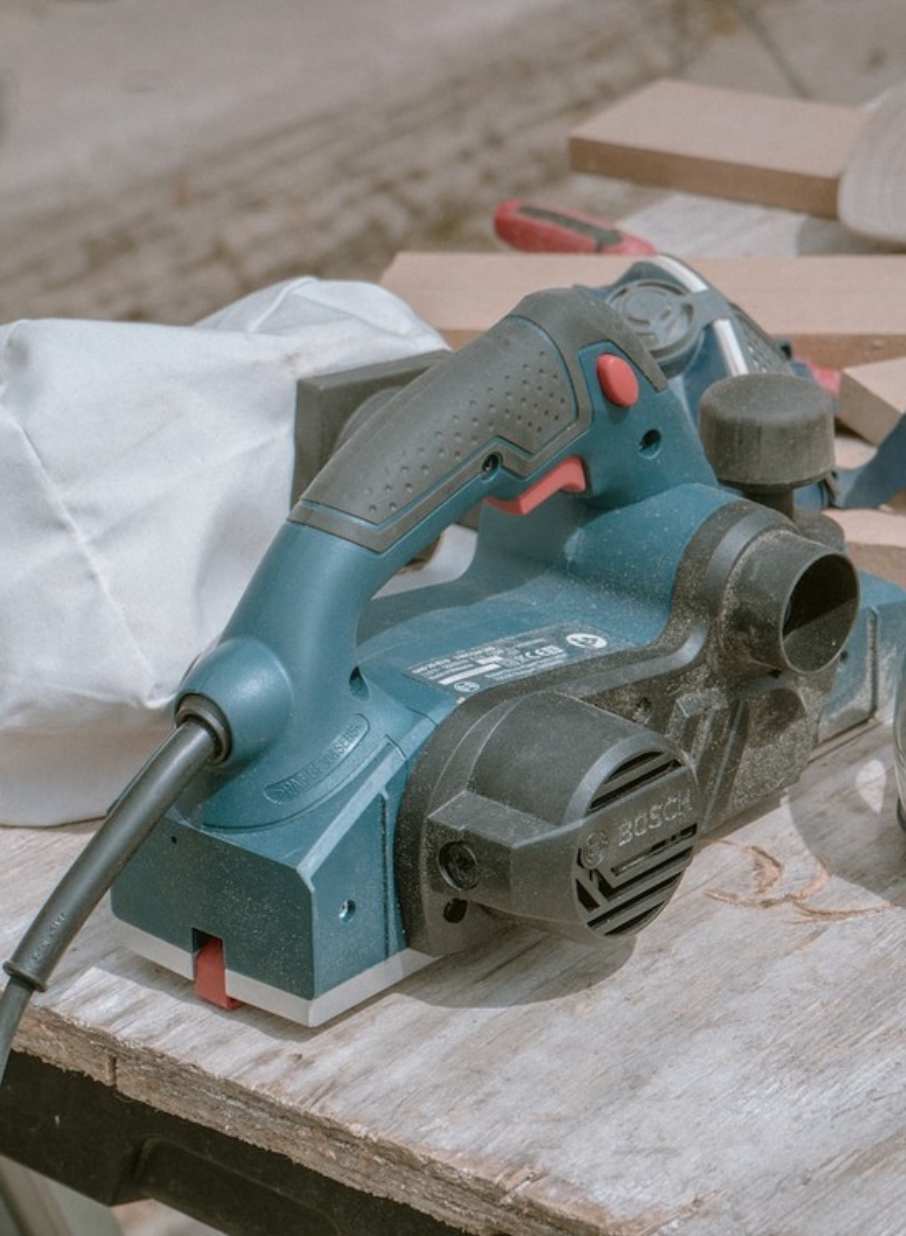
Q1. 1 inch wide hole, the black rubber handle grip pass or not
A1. No.

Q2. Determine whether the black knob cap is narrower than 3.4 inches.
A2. Yes.

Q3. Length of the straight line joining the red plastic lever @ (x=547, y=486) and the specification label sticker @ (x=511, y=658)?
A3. 2.4 inches.

